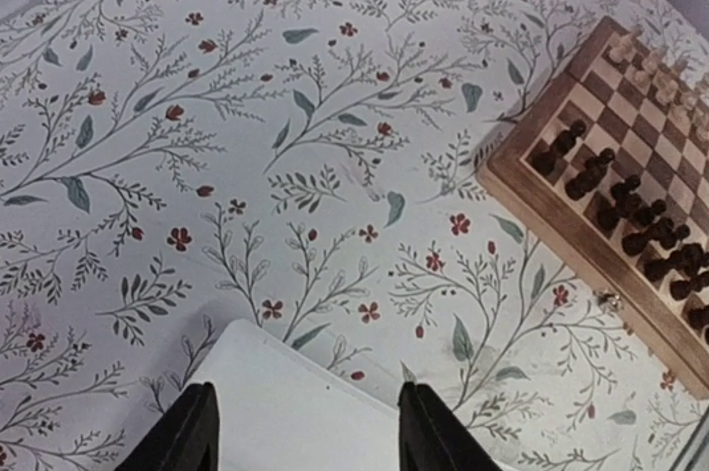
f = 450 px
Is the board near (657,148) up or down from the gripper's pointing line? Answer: To aim directly at the board near (657,148), the end effector must shift, in its own frame, down.
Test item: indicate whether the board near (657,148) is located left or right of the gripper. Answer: For the board near (657,148), it's right.
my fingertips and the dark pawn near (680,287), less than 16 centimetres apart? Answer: no
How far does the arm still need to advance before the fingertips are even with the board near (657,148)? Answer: The board near (657,148) is 24.2 centimetres ahead.
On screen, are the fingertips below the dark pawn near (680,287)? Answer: Yes.
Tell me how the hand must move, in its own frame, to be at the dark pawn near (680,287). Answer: Shift 28.4 centimetres to the right, 10.0 centimetres down and 13.4 centimetres forward.
